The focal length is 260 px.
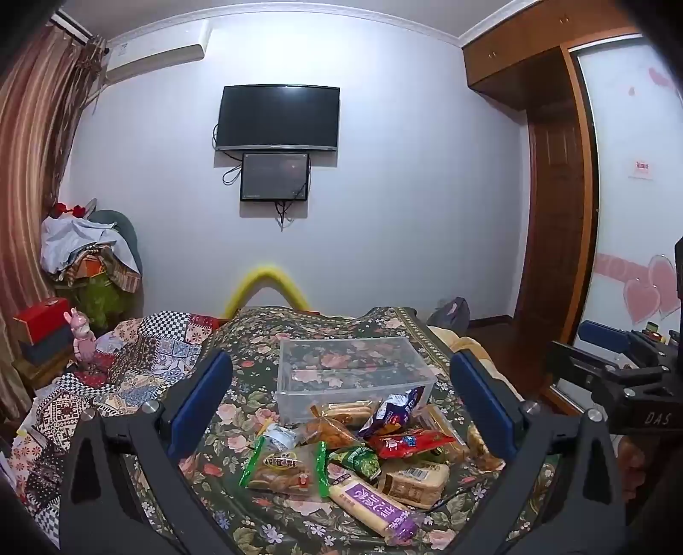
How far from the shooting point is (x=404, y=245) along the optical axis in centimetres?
176.3

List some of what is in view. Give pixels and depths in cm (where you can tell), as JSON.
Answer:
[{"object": "patchwork quilt", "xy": [129, 363], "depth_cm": 66.4}, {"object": "pink toy rabbit", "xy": [83, 341]}, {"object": "blue-purple bag", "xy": [392, 409], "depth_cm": 32.0}, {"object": "purple-labelled bar", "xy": [372, 503]}, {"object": "clear plastic bin", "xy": [354, 372]}, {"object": "wardrobe", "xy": [554, 214], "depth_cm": 157.3}]

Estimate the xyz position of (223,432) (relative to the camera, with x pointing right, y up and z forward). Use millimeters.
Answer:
(-186, -245, 326)

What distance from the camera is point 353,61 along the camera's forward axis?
4.450ft

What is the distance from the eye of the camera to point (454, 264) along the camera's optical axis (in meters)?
1.89

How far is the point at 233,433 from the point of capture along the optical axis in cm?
33.0

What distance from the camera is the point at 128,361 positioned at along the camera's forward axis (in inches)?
26.62

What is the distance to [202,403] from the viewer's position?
0.265 ft

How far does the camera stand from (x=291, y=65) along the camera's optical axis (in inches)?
50.87

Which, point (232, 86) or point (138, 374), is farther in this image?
point (232, 86)

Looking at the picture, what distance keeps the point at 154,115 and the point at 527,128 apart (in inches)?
120.76

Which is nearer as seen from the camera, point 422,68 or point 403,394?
point 403,394

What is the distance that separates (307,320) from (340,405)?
1.825 ft

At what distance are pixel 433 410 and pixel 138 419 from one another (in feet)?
1.33

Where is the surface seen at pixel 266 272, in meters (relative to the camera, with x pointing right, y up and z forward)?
(-0.469, 0.020, 1.589)

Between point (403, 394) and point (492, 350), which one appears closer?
point (403, 394)

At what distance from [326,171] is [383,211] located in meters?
0.45

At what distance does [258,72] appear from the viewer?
4.154 ft
